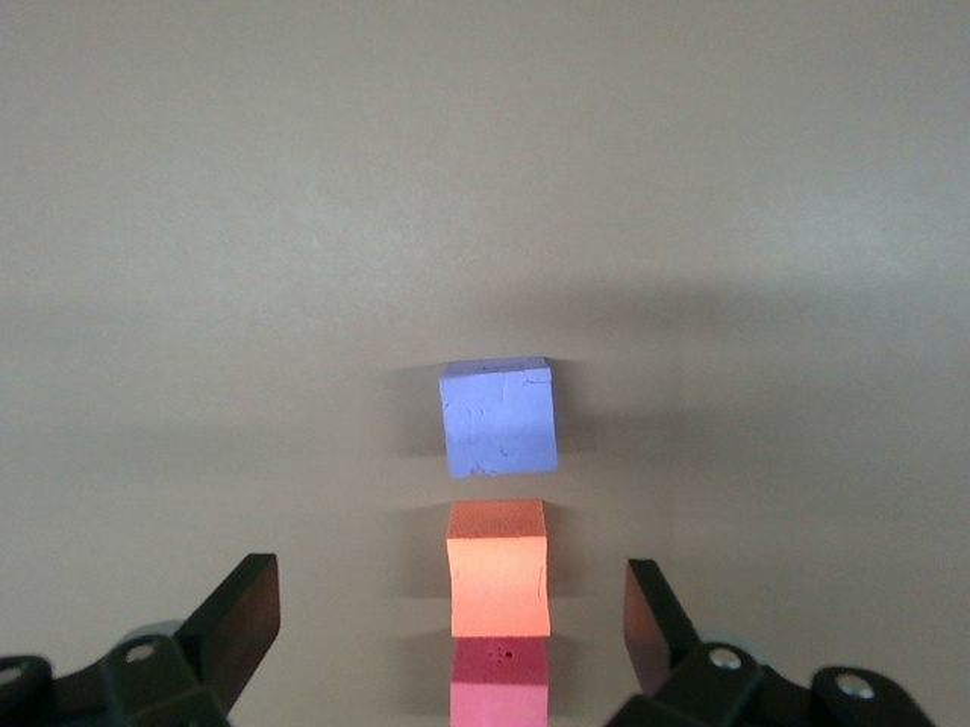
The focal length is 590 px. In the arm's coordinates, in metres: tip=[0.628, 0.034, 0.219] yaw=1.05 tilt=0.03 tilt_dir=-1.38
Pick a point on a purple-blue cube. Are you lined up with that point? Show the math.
Purple-blue cube: at (496, 400)
Spot straight below the gripper: (479, 448)
Gap right in the image ≈ 0.010 m
Gap up in the image ≈ 0.027 m
Image right, in the arm's axes = (cos(yaw), sin(yaw)) = (cos(1.05), sin(1.05)) = (0.498, 0.867)
Image up, in the arm's axes = (-sin(yaw), cos(yaw)) = (-0.867, 0.498)
Move = gap right * image right + gap up * image up = 0.010 * (0.498, 0.867) + 0.027 * (-0.867, 0.498) = (-0.018, 0.022) m
Goal = tip + move = (0.628, 0.034) + (-0.018, 0.022) = (0.610, 0.056) m
Length of the move = sqrt((-0.018)^2 + 0.022^2) = 0.028 m
Lined up (within 0.02 m)? 0.028 >= 0.02, so no
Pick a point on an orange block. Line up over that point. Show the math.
Orange block: at (496, 536)
Spot straight below the gripper: (479, 448)
Gap right in the image ≈ 0.008 m
Gap up in the image ≈ -0.056 m
Image right, in the arm's axes = (cos(yaw), sin(yaw)) = (cos(1.05), sin(1.05)) = (0.498, 0.867)
Image up, in the arm's axes = (-sin(yaw), cos(yaw)) = (-0.867, 0.498)
Move = gap right * image right + gap up * image up = 0.008 * (0.498, 0.867) + (-0.056) * (-0.867, 0.498) = (0.053, -0.021) m
Goal = tip + move = (0.628, 0.034) + (0.053, -0.021) = (0.681, 0.013) m
Length of the move = sqrt(0.053^2 + (-0.021)^2) = 0.057 m
Lined up before moving (within 0.02 m)? 0.057 >= 0.02, so no
